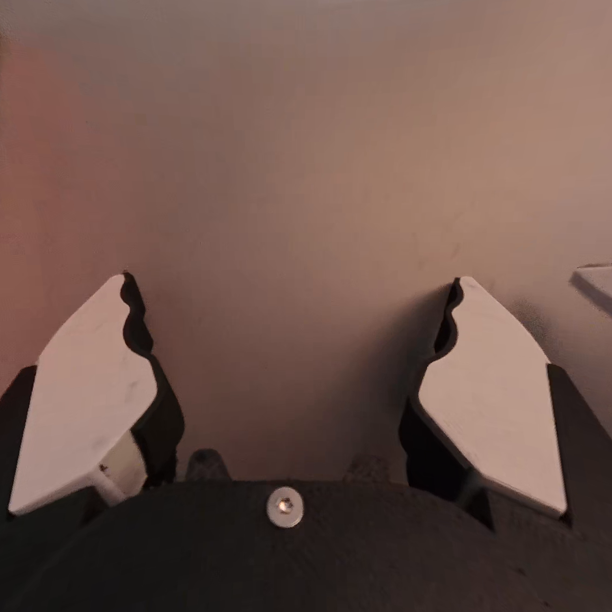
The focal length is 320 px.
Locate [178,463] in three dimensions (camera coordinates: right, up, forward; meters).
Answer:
(-0.052, -0.063, 0.132)

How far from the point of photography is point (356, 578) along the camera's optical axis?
4.6cm

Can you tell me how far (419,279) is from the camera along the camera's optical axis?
0.456 feet

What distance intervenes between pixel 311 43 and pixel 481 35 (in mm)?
83

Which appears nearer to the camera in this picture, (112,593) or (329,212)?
(112,593)

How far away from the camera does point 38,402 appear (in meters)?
0.07

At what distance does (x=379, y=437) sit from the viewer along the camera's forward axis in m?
0.13

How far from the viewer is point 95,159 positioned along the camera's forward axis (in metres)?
0.15

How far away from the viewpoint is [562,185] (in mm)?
142

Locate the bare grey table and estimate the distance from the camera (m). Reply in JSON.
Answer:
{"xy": [285, 133], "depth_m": 0.146}

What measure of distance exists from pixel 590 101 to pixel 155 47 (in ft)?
0.70

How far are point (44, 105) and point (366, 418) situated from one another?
0.21m

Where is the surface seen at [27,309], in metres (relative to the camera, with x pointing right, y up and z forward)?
(-0.126, -0.001, 0.138)

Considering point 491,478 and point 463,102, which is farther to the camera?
point 463,102

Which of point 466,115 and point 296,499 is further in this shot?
point 466,115

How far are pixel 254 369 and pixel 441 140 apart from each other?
0.441 ft

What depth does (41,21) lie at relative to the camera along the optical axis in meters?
0.15

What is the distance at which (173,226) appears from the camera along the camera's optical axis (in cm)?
14.2
